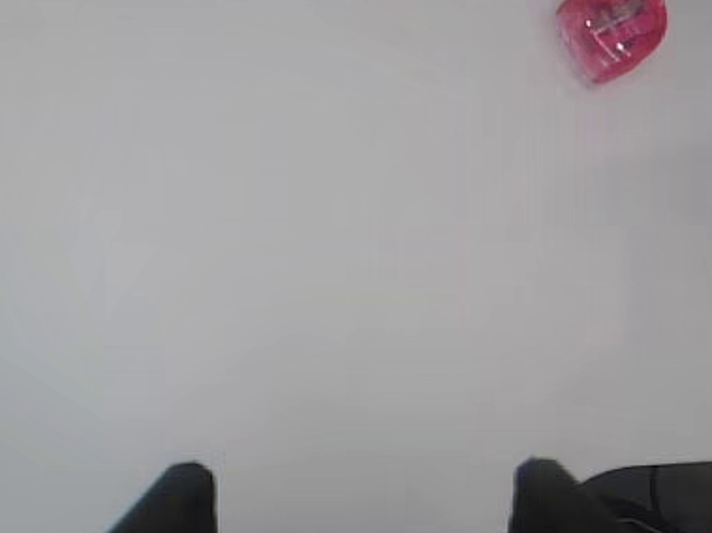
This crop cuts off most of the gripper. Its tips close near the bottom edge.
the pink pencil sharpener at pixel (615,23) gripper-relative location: 103 mm right, 37 mm up and 281 mm forward
